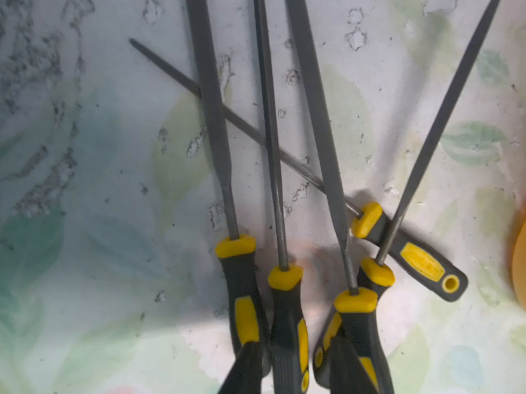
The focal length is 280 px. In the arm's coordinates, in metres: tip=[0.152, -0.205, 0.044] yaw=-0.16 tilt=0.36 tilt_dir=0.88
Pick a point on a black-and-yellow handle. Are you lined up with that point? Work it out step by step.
Black-and-yellow handle: at (289, 328)
Going straight down, the gripper lands at: (287, 301)
Offset right in the image ≈ 0.001 m
Offset up in the image ≈ -0.011 m
Image right, in the arm's axes = (cos(yaw), sin(yaw)) = (cos(-0.16), sin(-0.16)) = (0.987, -0.159)
Image up, in the arm's axes = (-sin(yaw), cos(yaw)) = (0.159, 0.987)
Move = offset right · image right + offset up · image up = 0.001 · (0.987, -0.159) + (-0.011) · (0.159, 0.987) = (-0.001, -0.011) m
New position = tip + move = (0.152, -0.205) + (-0.001, -0.011) = (0.151, -0.216) m
Distance to move = √((-0.001)² + (-0.011)²) = 0.011 m
Lined up (within 0.02 m)? 0.011 < 0.02, so yes
